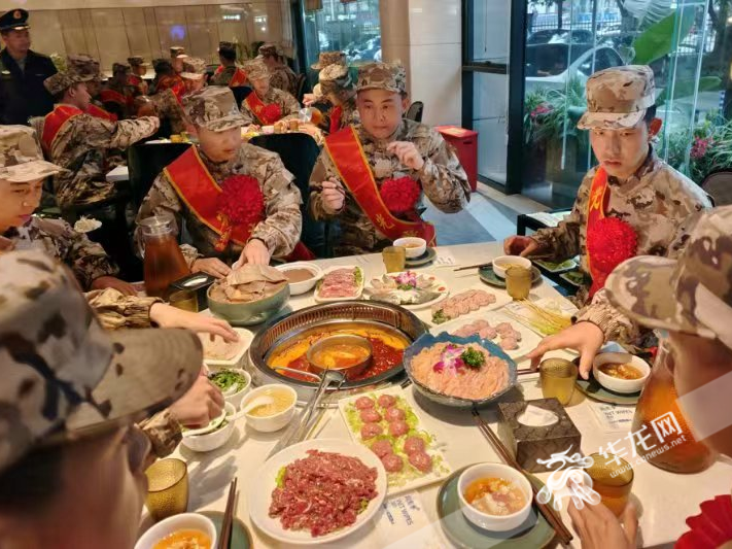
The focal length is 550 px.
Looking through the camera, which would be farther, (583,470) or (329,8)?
(329,8)

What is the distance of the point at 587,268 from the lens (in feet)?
7.68

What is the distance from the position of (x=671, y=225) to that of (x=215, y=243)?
215cm

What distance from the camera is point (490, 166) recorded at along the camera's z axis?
7.37 m

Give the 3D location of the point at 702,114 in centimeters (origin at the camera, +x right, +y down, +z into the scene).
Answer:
(248, -117, 398)

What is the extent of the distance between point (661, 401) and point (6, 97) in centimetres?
642

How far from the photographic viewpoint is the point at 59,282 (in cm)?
57

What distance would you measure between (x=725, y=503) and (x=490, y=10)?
677 cm

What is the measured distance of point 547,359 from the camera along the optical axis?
151 cm

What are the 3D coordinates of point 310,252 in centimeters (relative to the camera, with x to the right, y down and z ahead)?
(-32, -13, 319)

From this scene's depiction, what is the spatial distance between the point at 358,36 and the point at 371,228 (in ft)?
22.9

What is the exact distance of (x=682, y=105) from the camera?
4.13m

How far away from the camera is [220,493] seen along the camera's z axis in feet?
4.12

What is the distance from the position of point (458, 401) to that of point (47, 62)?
20.7 feet

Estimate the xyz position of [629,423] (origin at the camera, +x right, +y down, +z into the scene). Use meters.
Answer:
(0.67, 0.38, 1.38)

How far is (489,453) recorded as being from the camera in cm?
132

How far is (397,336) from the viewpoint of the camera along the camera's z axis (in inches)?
76.1

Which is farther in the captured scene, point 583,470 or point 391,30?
point 391,30

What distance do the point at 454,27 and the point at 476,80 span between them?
0.73 meters

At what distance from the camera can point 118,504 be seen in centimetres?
61

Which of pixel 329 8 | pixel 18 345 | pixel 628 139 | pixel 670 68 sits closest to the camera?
pixel 18 345

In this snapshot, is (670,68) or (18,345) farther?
(670,68)

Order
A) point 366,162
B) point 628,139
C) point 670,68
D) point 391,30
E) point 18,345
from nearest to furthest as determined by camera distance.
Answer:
point 18,345 < point 628,139 < point 366,162 < point 670,68 < point 391,30
